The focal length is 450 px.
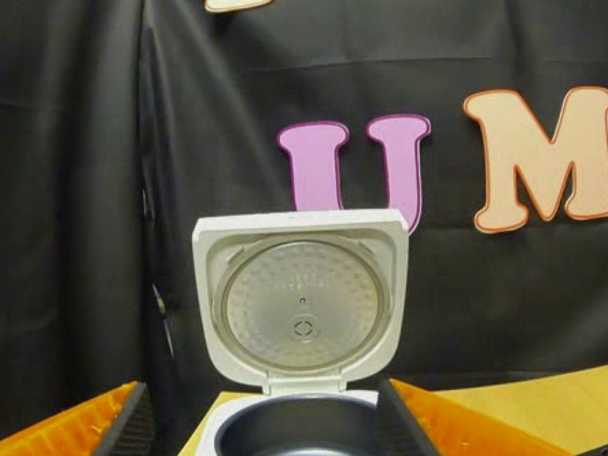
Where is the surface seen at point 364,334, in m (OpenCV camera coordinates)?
(0.070, 0.137, 0.483)

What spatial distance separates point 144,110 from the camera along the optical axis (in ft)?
2.692

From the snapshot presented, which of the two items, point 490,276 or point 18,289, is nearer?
point 18,289

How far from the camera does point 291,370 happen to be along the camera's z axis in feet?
1.651

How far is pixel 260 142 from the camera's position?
86.6 cm

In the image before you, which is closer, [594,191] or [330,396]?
[330,396]

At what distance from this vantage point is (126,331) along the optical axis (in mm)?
760

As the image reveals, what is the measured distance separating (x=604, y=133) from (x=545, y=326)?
43.9 centimetres

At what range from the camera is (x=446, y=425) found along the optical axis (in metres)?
0.115

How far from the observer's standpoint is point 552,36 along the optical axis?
0.684m

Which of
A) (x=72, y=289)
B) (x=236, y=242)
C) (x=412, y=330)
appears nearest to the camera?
(x=236, y=242)

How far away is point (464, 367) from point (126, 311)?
669 millimetres

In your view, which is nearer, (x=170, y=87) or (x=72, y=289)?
(x=72, y=289)

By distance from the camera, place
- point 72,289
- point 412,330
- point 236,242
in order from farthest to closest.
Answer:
point 412,330, point 72,289, point 236,242

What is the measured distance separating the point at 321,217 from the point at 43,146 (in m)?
0.467

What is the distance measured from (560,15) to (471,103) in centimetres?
31.5

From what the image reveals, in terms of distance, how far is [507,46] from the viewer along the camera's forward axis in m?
0.706

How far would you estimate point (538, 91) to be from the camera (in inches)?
27.77

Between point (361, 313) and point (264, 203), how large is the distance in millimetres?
473

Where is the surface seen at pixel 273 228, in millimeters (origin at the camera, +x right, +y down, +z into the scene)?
(-29, 1, 425)

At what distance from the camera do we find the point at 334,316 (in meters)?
0.475

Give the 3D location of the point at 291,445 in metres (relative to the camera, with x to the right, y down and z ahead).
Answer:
(-0.008, 0.312, 0.492)

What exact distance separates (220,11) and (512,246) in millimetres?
830
